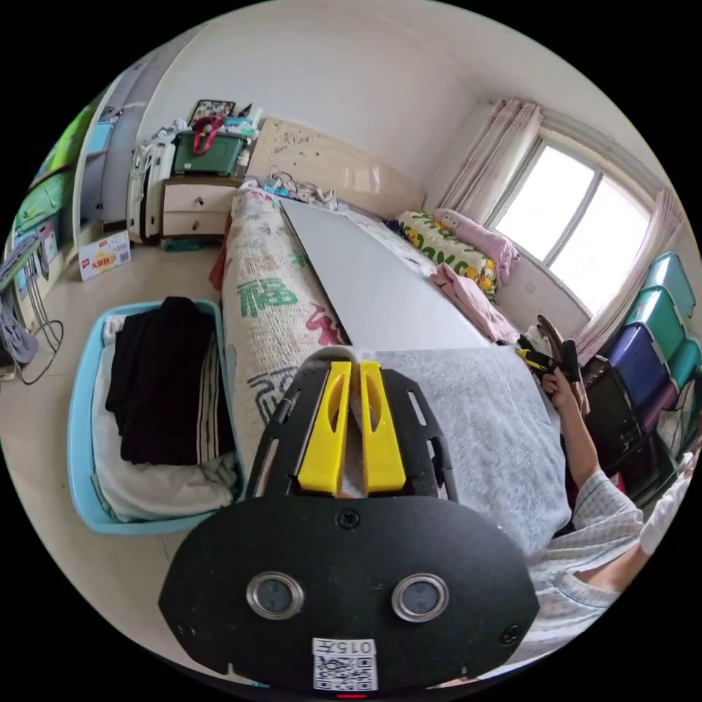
Say whether the white board at pixel 365,278 sits closer to the lens than the spot at 254,203 does. Answer yes or no.
=> Yes.
Is the spot at 352,330 in front of the spot at 261,262, as seen from the camera? Answer yes or no.
=> Yes.
What's the range from the camera to the spot at 274,262, in centimetres? Roughly is fine.
=> 64
closer one? the spot at 261,422 / the spot at 471,264
=> spot at 261,422
